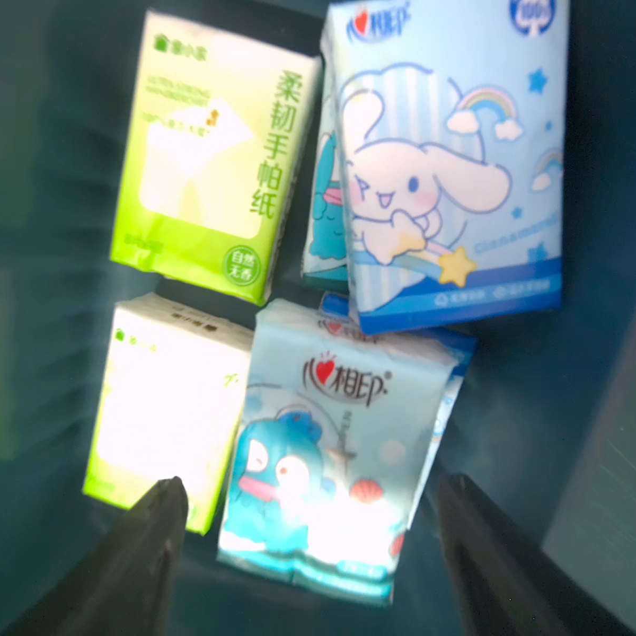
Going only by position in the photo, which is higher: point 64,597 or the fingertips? the fingertips
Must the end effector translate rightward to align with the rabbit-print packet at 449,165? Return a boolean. true
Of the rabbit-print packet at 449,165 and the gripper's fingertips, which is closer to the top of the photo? the rabbit-print packet at 449,165
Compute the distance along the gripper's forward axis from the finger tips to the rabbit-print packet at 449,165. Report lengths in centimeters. 3.0 centimeters
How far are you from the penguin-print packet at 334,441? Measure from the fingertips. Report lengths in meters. 0.017 meters
